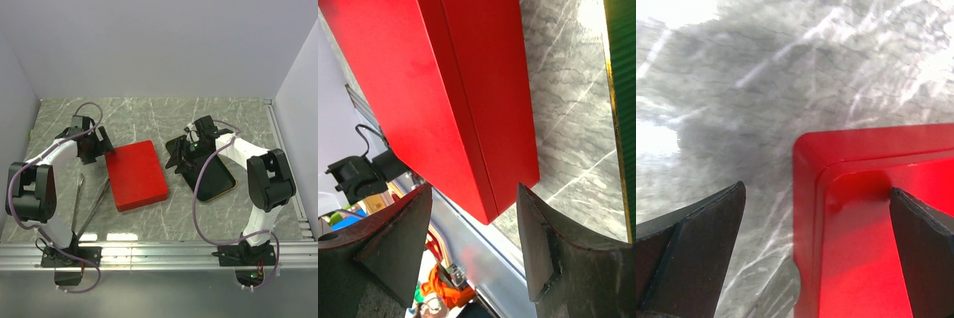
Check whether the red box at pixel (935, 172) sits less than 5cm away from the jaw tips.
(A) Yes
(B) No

B

